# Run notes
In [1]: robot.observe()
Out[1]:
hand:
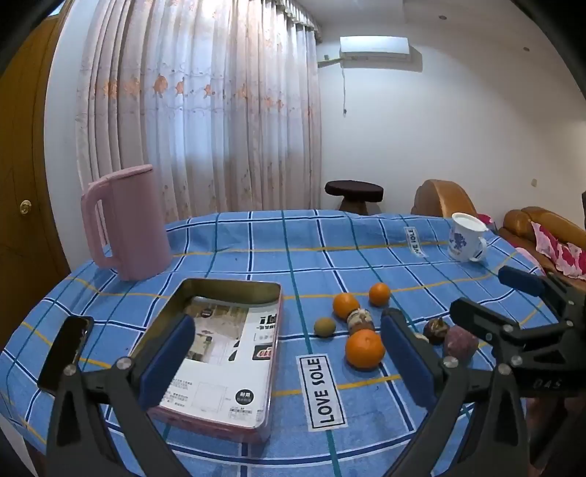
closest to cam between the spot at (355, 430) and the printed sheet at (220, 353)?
the spot at (355, 430)
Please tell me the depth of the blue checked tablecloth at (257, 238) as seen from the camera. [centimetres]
49.3 cm
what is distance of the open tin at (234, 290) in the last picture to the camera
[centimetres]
31.1 cm
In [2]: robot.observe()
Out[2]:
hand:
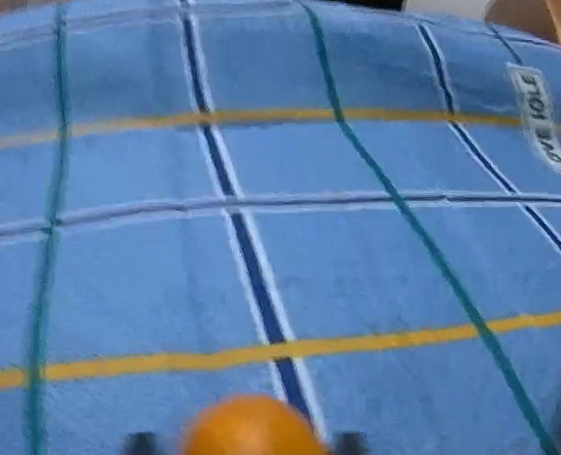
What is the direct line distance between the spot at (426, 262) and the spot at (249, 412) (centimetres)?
11.6 cm
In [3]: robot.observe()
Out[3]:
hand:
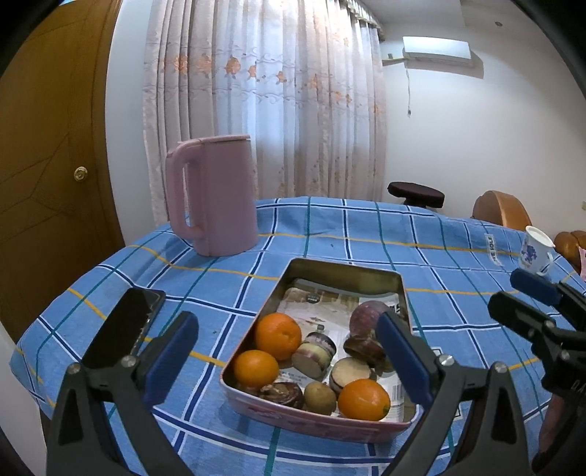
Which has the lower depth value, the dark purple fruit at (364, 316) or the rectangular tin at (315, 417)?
the rectangular tin
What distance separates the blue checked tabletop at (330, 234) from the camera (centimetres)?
45.6 cm
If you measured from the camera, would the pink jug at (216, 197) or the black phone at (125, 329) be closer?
the black phone
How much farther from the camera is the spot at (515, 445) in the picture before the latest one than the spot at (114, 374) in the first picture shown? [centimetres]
7.4 cm
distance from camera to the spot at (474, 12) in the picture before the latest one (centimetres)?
213.7 cm
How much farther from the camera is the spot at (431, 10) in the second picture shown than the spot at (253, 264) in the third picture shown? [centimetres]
182.9 cm
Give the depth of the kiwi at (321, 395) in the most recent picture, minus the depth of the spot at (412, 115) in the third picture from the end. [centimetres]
-173.0 cm
